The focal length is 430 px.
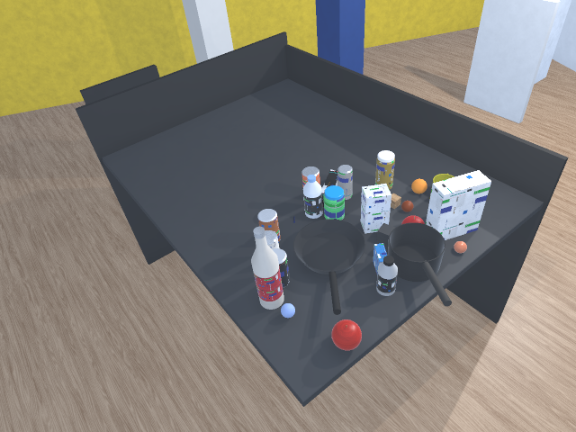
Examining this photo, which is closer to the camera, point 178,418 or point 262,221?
point 262,221

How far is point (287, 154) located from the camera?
6.263ft

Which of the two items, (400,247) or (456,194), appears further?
(400,247)

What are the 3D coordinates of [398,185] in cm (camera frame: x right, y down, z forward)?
(43.3, -11.8, 168.0)

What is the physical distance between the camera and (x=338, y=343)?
3.755 ft

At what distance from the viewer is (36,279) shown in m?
2.528

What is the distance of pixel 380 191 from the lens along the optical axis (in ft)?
4.642

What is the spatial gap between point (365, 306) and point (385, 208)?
13.64 inches

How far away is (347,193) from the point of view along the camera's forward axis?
1.623 m

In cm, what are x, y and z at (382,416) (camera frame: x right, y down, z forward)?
(39.5, 83.3, 177.9)

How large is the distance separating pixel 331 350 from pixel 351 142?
104.0 cm

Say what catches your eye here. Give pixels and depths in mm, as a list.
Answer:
- box [374, 207]: 1425 mm
- bottle [387, 276]: 1241 mm
- pot [418, 248]: 1425 mm
- can [346, 180]: 1578 mm

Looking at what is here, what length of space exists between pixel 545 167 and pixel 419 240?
0.513 metres

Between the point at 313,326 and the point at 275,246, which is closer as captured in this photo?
the point at 313,326

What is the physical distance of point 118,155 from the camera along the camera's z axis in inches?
79.90

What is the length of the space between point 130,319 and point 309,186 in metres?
1.345

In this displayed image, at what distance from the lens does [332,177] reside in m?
1.691

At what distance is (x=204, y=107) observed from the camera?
223.4 cm
